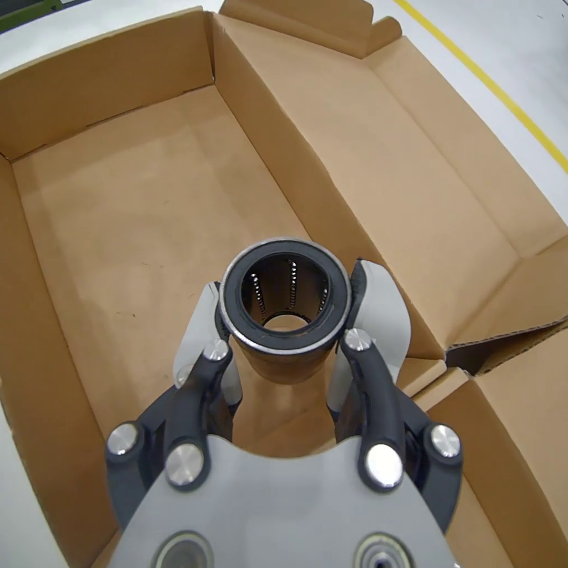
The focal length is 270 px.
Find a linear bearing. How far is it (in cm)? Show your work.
Position in the image: (284, 361)
Edges: (236, 341), (344, 268)
Apparent size = √((344 - 236)² + (341 - 268)²) = 130 px
Physical size ≈ 5.1 cm
Depth = focal length × physical size / apparent size = 270 × 5.1 / 130 = 10.6 cm
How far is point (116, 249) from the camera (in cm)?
21.2
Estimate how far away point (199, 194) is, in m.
0.230
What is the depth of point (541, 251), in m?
0.261
